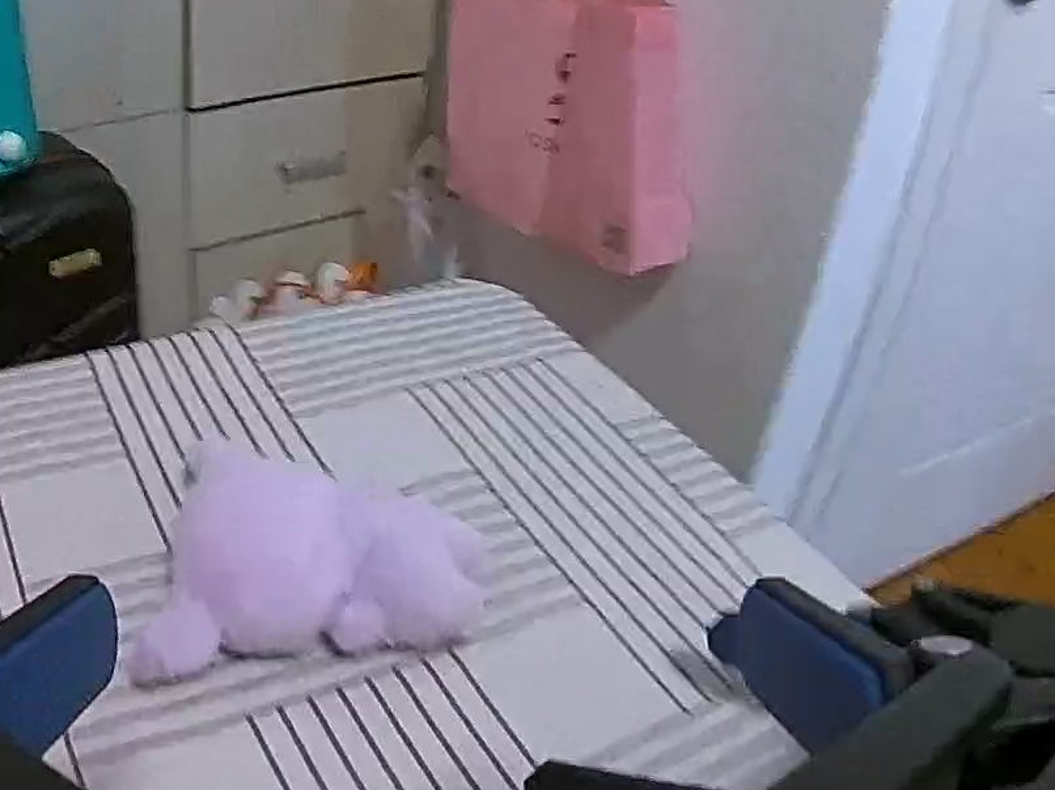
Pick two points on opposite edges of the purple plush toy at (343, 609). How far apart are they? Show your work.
Real size ≈ 9.4 cm
Edge pixels: (172, 559), (453, 642)
Size in the image = √((453 − 172)² + (642 − 559)²) = 293 px
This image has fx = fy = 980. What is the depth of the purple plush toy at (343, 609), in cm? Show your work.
Depth = focal length × real size / size in the image = 980 × 9.4 / 293 = 31.4 cm
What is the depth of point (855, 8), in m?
0.713
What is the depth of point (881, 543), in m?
1.176
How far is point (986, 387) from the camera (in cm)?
108.3
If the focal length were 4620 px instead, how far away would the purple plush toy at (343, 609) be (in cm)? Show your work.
Depth = focal length × real size / size in the image = 4620 × 9.4 / 293 = 148.2 cm
